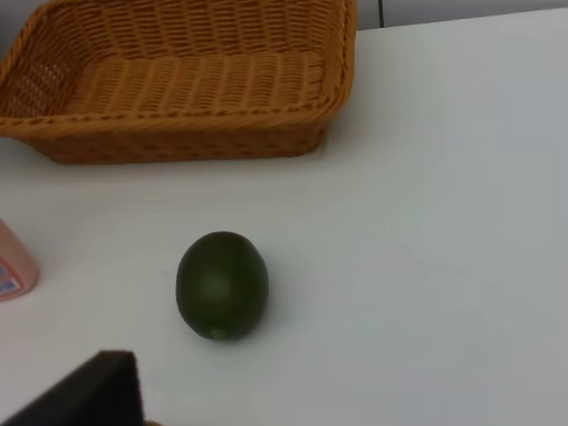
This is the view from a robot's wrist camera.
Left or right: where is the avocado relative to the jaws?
left
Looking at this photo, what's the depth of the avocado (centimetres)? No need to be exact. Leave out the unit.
41
